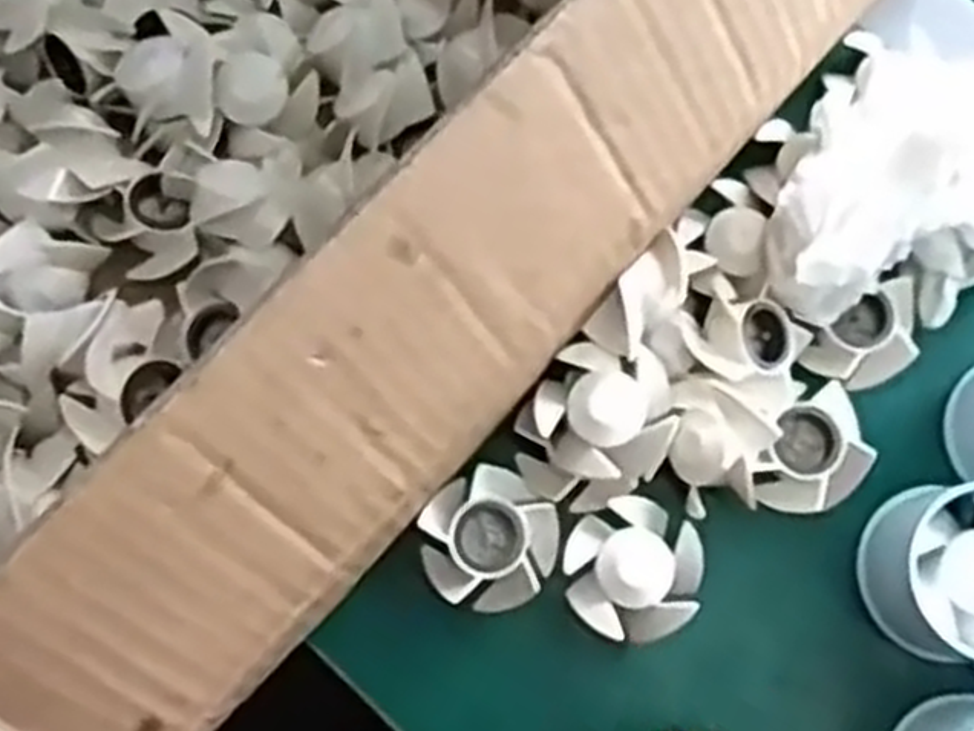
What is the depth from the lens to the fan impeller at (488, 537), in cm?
37.8
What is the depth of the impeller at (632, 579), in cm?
37.6
